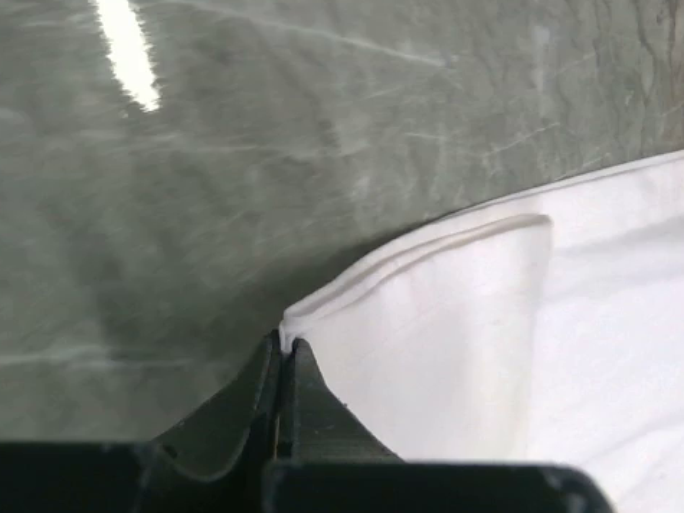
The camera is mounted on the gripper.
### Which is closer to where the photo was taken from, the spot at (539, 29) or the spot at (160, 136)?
the spot at (160, 136)

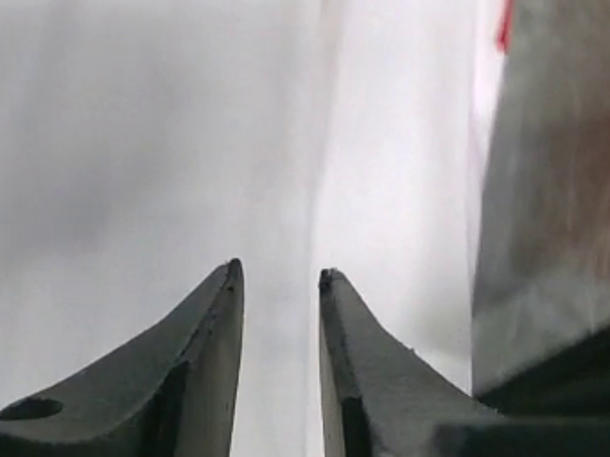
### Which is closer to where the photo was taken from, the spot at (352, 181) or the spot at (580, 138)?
the spot at (352, 181)

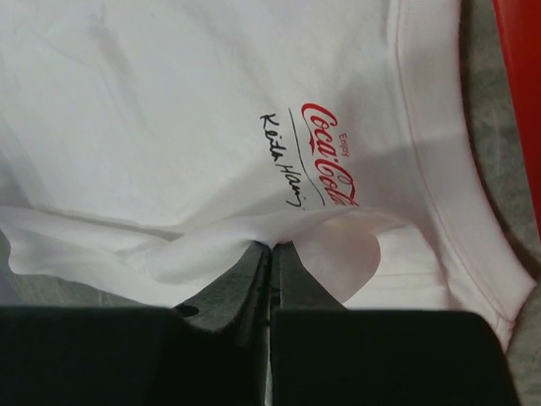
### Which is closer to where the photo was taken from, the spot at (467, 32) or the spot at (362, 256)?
the spot at (467, 32)

